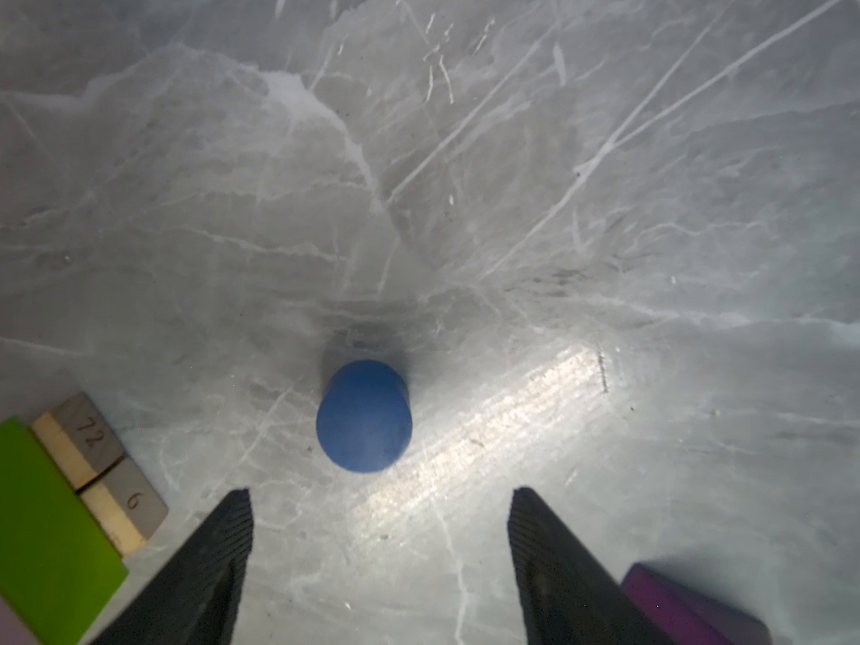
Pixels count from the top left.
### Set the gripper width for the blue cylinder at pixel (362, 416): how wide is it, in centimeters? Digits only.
2.9

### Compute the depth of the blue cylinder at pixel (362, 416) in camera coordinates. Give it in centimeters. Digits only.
12.1

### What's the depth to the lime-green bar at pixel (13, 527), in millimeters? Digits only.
107

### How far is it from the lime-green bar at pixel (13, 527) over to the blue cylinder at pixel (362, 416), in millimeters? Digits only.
99

